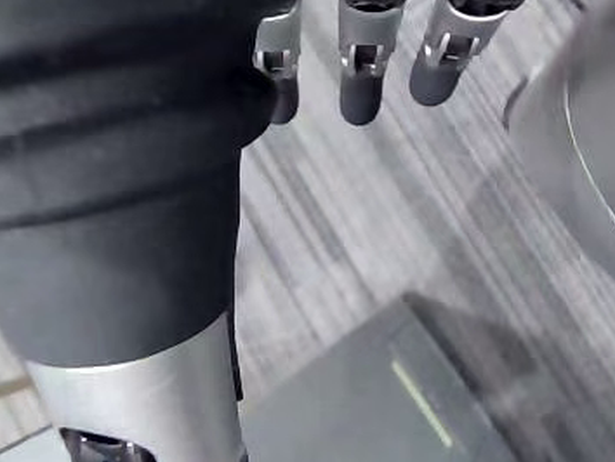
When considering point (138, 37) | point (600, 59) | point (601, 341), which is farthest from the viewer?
point (601, 341)

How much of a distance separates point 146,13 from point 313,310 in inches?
26.63

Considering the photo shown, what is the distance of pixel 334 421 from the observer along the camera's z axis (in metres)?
0.40

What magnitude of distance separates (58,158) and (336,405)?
15.69 inches

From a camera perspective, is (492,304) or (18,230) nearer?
(18,230)

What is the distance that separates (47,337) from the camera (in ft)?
0.18

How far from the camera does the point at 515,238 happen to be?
596mm

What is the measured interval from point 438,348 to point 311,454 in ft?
1.04

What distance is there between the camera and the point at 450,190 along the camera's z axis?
2.026ft

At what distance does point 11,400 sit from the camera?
3.301 feet

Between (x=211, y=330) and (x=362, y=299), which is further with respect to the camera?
(x=362, y=299)

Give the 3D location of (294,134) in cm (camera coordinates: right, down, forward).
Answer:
(-1.7, -12.7, 68.6)

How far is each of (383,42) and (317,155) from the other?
1.705 ft

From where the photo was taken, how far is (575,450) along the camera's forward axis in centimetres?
59.8

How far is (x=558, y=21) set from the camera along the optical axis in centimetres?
55.6

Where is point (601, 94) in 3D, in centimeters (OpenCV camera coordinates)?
(8.5, -3.9, 15.8)

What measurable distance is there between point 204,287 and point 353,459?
1.224 ft

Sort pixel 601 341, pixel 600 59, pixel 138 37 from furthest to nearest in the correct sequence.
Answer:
pixel 601 341, pixel 600 59, pixel 138 37

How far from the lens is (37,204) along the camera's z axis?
46mm

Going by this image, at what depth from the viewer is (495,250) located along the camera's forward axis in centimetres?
60.6

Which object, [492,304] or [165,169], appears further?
[492,304]

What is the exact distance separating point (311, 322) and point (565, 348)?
0.30 meters

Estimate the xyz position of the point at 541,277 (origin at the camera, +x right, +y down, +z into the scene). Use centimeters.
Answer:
(25.5, 5.0, 59.0)
